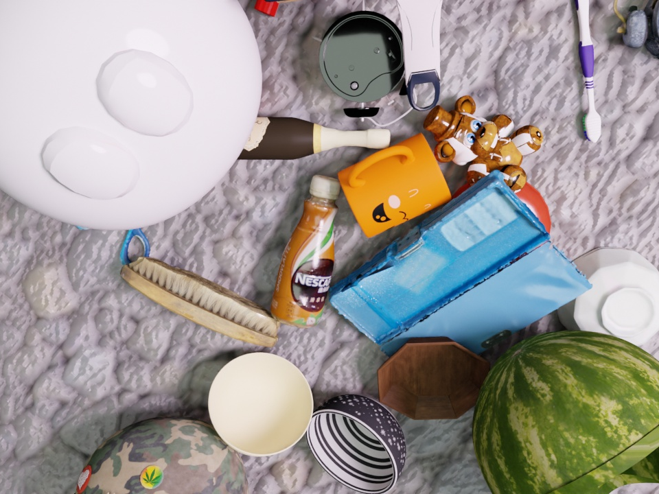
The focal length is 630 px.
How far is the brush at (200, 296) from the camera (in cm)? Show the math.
Edge pixels: (122, 267), (277, 338)
True size parallel to the image plane ≈ 19.6 cm
Size in pixels = √((277 - 122)² + (338 - 267)²) = 170 px
Distance from the camera = focal length · true size / size in pixels = 630 · 19.6 / 170 = 72.6 cm
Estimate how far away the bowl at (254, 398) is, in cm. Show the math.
Edge pixels: (207, 404), (313, 404)
True size parallel to the image plane ≈ 12.3 cm
Size in pixels = 313 - 207 = 106 px
Distance from the camera = focal length · true size / size in pixels = 630 · 12.3 / 106 = 73.1 cm
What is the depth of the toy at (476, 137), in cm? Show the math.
Edge pixels: (423, 125), (525, 173)
True size parallel to the image plane ≈ 11.7 cm
Size in pixels = √((525 - 423)² + (173 - 125)²) = 113 px
Distance from the camera = focal length · true size / size in pixels = 630 · 11.7 / 113 = 65.2 cm
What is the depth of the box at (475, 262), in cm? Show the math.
Edge pixels: (375, 343), (542, 225)
True size parallel to the image plane ≈ 22.1 cm
Size in pixels = √((542 - 375)² + (343 - 225)²) = 204 px
Distance from the camera = focal length · true size / size in pixels = 630 · 22.1 / 204 = 68.2 cm
